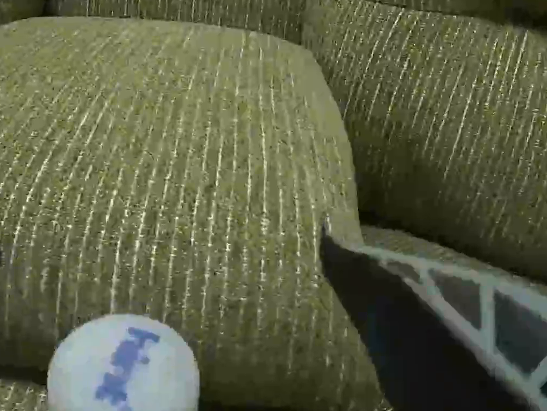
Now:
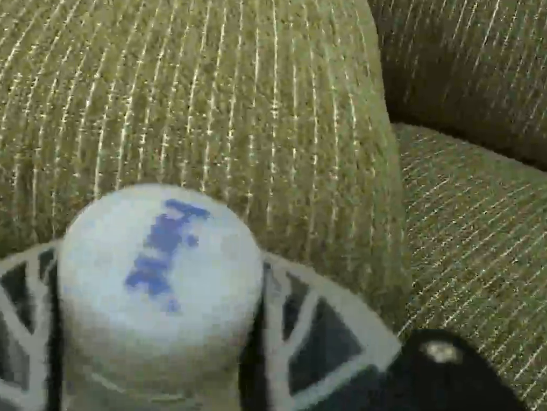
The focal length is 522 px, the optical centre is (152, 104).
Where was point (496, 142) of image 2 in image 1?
[466, 246]
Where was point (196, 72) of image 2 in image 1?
[198, 192]
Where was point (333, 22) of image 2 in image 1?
[314, 147]
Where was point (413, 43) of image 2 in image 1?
[388, 156]
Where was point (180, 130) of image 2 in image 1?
[185, 243]
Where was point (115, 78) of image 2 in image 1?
[130, 196]
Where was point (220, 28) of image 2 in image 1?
[218, 152]
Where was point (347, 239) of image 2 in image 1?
[325, 338]
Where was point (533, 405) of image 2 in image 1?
out of view
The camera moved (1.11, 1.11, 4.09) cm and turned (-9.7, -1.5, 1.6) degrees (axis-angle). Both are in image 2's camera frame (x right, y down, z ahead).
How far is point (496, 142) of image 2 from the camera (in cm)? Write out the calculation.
In image 1: (466, 246)
Lens distortion: too large to triangulate
Estimated depth ≈ 40.2 cm
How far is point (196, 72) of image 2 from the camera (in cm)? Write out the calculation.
In image 1: (198, 192)
Lens distortion: small
Corrected for the turn = (198, 192) rotated by (9.7, 1.5, -1.6) degrees = (212, 101)
Parallax in y = 101 - 72 = 29 px
Pixels from centre = 101 - 104 = -3 px
Depth = (focal length * move down - pixels from centre * move ahead) / parallax = (522 * 1.11 - (-3) * 4.09) / 29 = (579.42 - (-12.27)) / 29 = 591.69 / 29 = 20.4 cm
